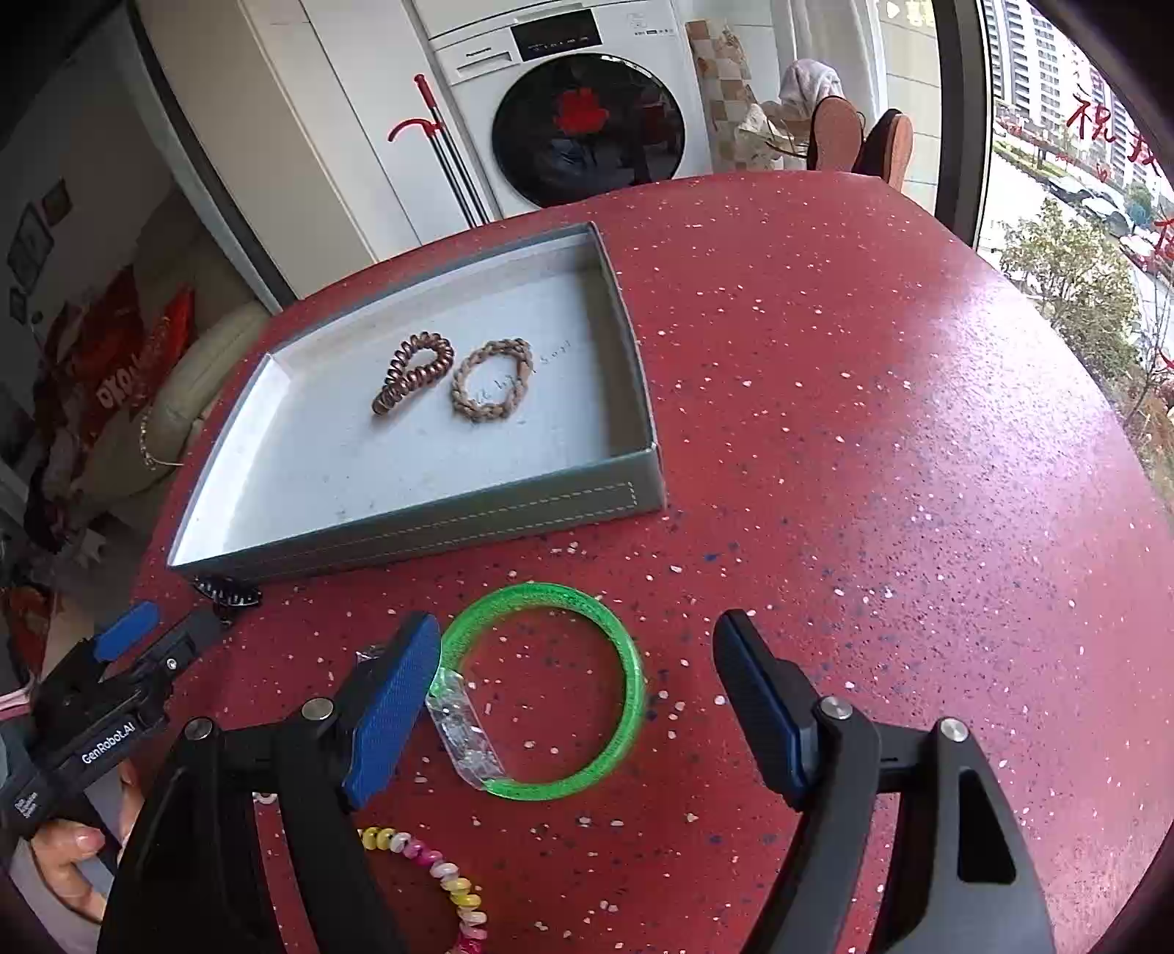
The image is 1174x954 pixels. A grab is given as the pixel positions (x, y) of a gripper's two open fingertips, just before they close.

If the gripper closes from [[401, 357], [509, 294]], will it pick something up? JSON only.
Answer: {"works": false, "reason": "misses"}

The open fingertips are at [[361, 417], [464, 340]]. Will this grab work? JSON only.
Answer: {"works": true}

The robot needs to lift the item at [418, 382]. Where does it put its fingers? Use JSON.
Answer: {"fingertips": [[357, 416], [472, 341]]}

